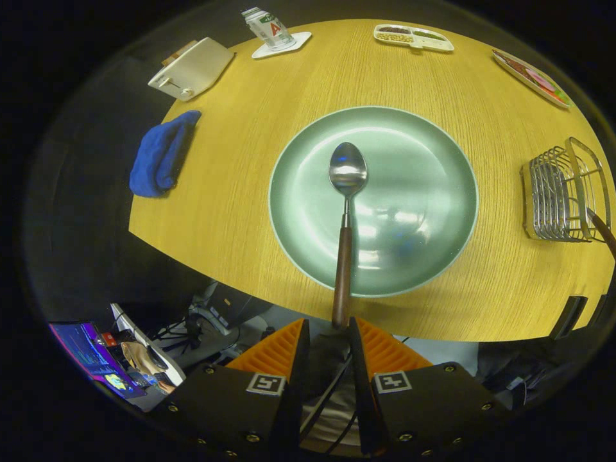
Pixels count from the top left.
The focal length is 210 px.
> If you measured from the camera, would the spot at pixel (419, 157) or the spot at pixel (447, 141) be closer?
the spot at pixel (447, 141)
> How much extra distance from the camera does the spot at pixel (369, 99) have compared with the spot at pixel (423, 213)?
0.034 meters
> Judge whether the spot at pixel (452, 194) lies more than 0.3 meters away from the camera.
no
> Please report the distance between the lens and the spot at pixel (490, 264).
0.154 meters
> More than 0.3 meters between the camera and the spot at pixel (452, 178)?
no
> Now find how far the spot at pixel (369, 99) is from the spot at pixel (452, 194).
0.178 meters
